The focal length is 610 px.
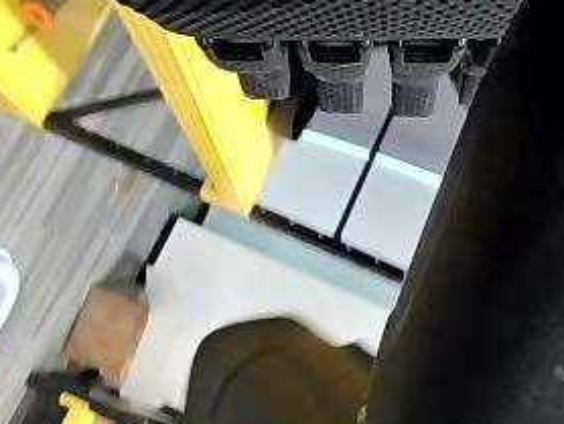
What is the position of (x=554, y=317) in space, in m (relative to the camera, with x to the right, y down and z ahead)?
(0.028, 0.011, 0.061)

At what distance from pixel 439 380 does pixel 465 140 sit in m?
0.030

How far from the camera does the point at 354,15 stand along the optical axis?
0.314 feet

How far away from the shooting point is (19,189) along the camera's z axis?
1.425 meters

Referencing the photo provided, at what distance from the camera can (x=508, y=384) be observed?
2.64 inches

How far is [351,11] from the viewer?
9.4cm

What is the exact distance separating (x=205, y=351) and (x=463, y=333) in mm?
274

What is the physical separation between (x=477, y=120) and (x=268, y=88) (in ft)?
0.277

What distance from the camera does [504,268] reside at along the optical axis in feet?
0.208

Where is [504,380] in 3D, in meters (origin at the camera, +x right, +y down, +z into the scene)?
(0.025, 0.019, 0.067)

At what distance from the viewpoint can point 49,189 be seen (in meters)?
1.529

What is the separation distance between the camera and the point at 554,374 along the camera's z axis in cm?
6.4

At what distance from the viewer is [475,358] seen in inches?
2.73

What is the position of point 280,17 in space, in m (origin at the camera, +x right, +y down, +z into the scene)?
(0.000, -0.030, 0.094)

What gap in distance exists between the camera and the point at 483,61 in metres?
0.118
